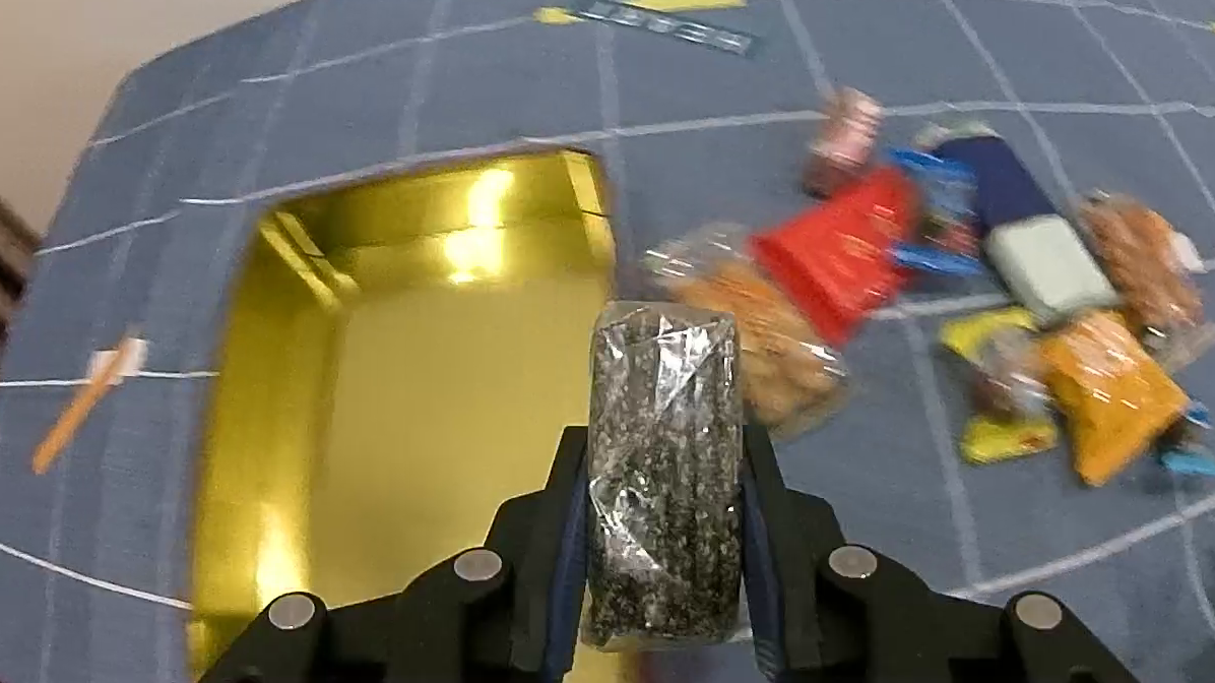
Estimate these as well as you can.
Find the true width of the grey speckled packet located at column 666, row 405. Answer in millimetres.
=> 24 millimetres.
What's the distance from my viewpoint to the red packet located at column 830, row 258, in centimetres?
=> 26.5 centimetres.
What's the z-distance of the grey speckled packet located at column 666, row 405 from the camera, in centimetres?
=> 10.3 centimetres.
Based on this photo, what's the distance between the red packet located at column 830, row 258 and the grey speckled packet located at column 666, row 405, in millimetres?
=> 180 millimetres.
